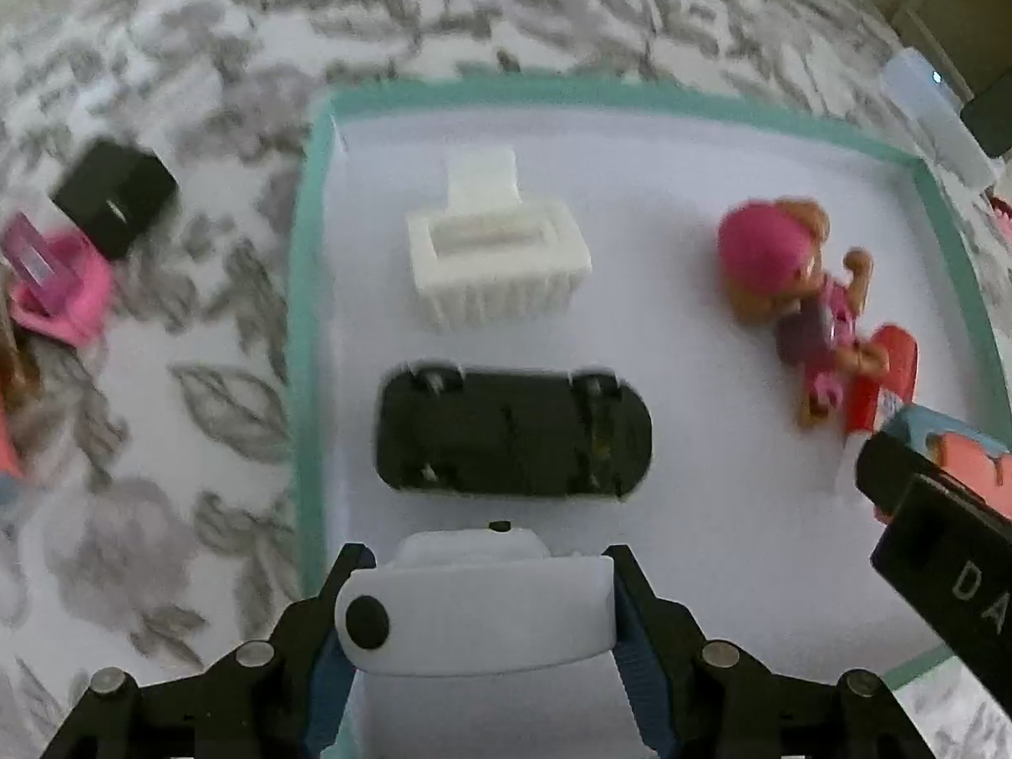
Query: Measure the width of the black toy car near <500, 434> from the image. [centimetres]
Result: 3.3cm or so.
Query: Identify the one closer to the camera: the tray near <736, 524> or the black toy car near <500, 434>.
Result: The black toy car is closer.
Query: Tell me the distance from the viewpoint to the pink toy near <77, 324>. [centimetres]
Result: Roughly 15.3cm.
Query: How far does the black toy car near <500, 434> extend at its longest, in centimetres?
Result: Somewhere around 7.5cm.
